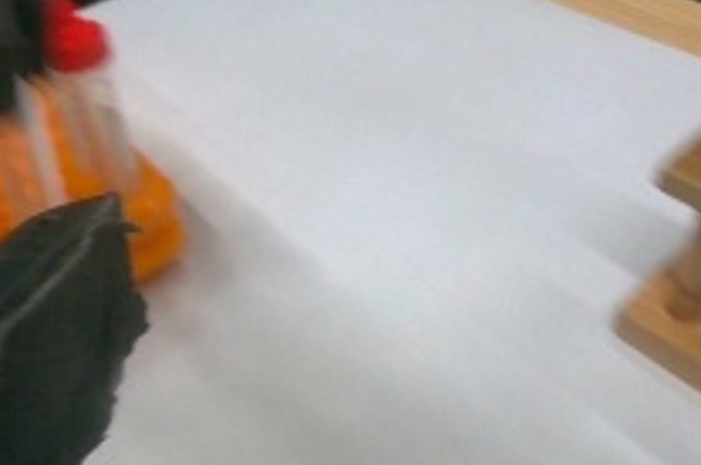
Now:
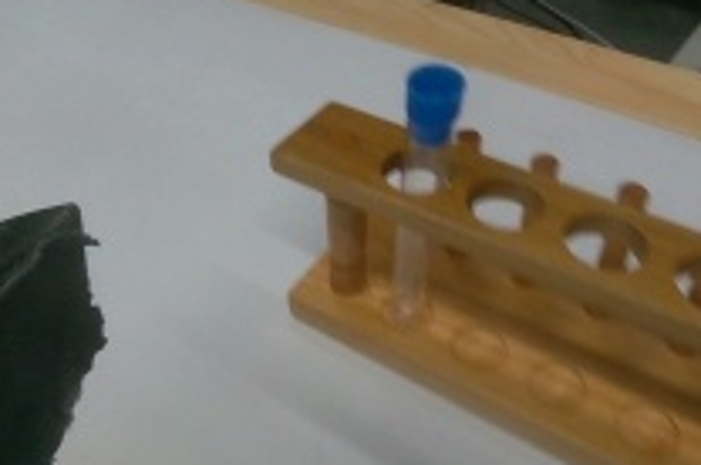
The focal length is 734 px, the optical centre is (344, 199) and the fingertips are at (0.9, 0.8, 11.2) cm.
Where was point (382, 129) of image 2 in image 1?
out of view
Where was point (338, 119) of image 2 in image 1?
out of view
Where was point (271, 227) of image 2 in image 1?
[582, 236]
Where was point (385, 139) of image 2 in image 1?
out of view
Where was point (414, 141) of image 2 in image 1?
out of view
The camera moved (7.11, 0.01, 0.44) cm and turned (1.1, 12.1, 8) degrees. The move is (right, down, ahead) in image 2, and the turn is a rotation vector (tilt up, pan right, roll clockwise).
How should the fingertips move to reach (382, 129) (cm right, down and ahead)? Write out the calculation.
In image 1: out of view, so can't triangulate
Depth by eye ≈ 24.4 cm
Right of the camera = (x - centre x) · depth / focal length = (382 - 344) · 24.4 / 734 = 1.3 cm
Down from the camera = (y - centre y) · depth / focal length = (129 - 199) · 24.4 / 734 = -2.3 cm
Offset = (right, down, depth) - fingertips = (1.3, -2.3, 24.4) - (0.9, 0.8, 11.2) = (0.4, -3.1, 13.2) cm
Between the fingers? no
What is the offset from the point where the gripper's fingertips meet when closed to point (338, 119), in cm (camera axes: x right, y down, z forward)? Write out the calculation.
In image 1: out of view, so can't triangulate
Depth by eye ≈ 25.0 cm
Right of the camera = (x - centre x) · depth / focal length = (338 - 344) · 25.0 / 734 = -0.2 cm
Down from the camera = (y - centre y) · depth / focal length = (119 - 199) · 25.0 / 734 = -2.7 cm
Offset = (right, down, depth) - fingertips = (-0.2, -2.7, 25.0) - (0.9, 0.8, 11.2) = (-1.1, -3.5, 13.8) cm
Between the fingers? no
